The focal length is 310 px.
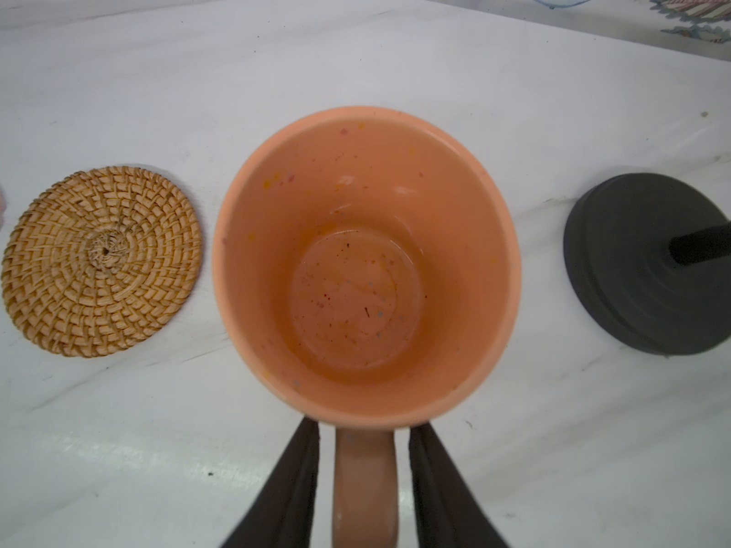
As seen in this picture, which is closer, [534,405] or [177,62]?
[534,405]

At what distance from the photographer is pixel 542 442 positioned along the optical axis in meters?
0.179

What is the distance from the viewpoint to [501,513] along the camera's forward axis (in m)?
0.170

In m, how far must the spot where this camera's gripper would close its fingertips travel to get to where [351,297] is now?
0.079

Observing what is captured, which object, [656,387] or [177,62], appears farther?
[177,62]

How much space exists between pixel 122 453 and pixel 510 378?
216mm

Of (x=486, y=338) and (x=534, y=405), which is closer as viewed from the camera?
(x=486, y=338)

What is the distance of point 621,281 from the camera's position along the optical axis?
0.186 m

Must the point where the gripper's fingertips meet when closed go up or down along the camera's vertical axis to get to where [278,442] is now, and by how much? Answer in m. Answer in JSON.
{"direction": "down", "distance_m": 0.037}

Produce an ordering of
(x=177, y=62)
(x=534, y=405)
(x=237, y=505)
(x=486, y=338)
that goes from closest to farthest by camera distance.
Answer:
(x=486, y=338)
(x=237, y=505)
(x=534, y=405)
(x=177, y=62)

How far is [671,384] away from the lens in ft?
0.631

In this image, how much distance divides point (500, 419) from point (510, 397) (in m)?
0.013

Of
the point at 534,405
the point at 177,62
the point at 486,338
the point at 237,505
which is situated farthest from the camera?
the point at 177,62

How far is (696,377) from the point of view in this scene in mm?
195

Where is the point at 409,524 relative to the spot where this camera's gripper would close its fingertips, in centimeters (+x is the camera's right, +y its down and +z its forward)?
(2.3, 7.5, 6.9)

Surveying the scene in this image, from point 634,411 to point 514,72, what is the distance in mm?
231

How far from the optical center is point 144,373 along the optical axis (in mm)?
170

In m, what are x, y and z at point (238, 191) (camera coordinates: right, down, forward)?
(-0.037, -0.022, 0.087)

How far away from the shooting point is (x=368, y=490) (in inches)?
3.28

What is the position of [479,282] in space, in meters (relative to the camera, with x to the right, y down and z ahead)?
(0.040, 0.003, 0.109)

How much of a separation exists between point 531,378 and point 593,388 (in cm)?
3.9

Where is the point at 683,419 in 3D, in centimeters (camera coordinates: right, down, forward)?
(19.1, 8.1, 18.9)

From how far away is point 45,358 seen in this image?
0.167 meters

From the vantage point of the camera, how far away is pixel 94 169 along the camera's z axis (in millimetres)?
187

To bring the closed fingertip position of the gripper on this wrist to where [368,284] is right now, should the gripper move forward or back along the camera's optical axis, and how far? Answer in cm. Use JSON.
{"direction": "forward", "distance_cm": 7.3}

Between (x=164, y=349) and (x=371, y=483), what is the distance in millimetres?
146

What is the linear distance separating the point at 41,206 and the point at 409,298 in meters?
0.222
